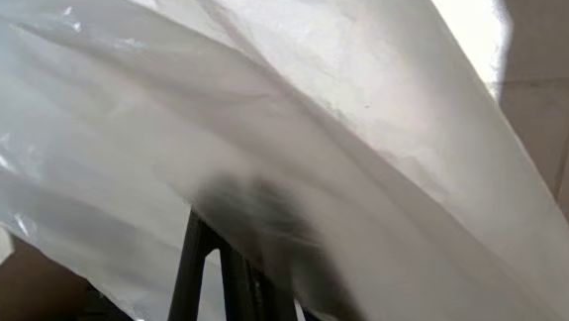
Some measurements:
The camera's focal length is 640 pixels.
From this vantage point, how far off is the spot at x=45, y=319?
around 72 cm
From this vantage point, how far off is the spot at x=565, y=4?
around 48 cm
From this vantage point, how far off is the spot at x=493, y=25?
around 49 cm
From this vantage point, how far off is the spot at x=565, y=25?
around 49 cm
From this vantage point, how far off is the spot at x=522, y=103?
around 53 cm
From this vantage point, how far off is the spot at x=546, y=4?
around 48 cm
